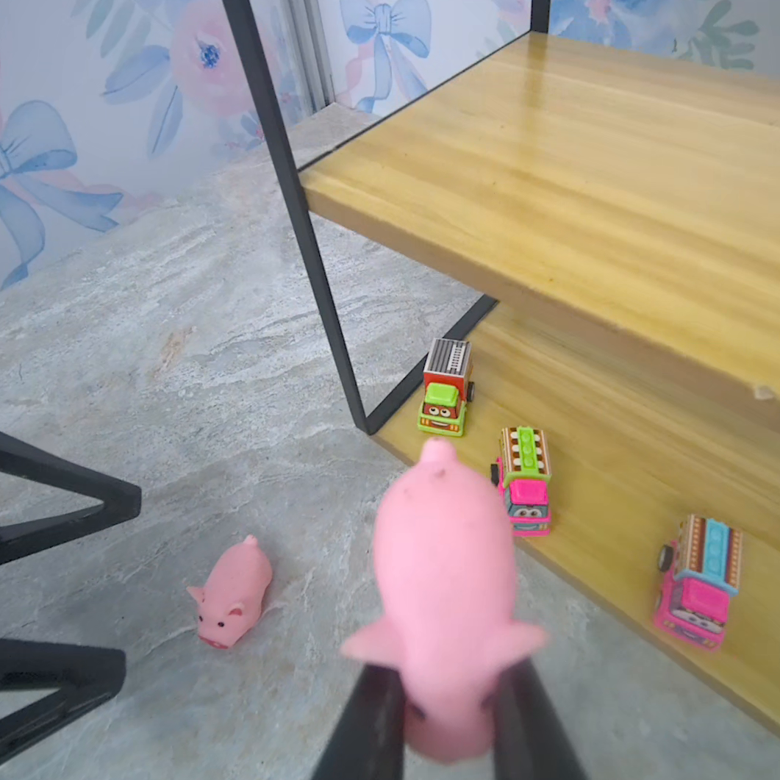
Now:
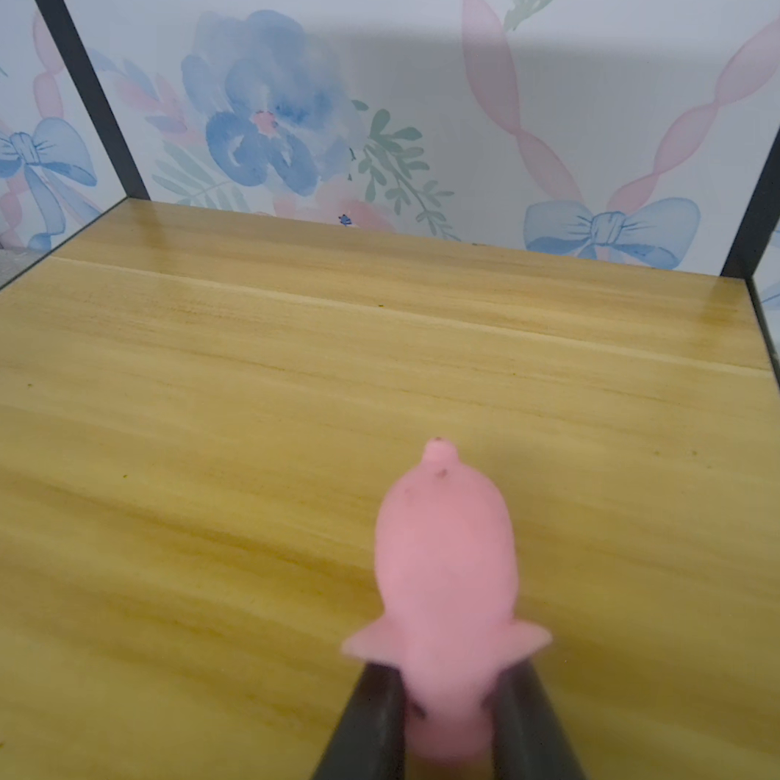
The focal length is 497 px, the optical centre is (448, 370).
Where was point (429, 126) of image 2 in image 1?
[770, 20]
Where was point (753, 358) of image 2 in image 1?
out of view
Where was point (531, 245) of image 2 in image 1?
out of view
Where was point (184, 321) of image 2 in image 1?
[602, 110]
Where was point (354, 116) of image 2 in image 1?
[692, 5]
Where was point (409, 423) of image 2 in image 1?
out of view
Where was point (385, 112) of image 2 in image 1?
[727, 3]
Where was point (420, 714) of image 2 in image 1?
moved
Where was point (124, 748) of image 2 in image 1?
[630, 299]
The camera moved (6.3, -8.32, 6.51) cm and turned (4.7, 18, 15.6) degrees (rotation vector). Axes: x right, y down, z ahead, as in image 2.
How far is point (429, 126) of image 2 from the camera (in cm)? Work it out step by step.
Match in image 1: (770, 20)
Lens distortion: small, but non-square pixels can throw off triangulation
Estimated depth ~ 40.3 cm
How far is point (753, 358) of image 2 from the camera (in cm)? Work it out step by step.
Match in image 1: out of view, so can't triangulate
Estimated depth ~ 17.1 cm
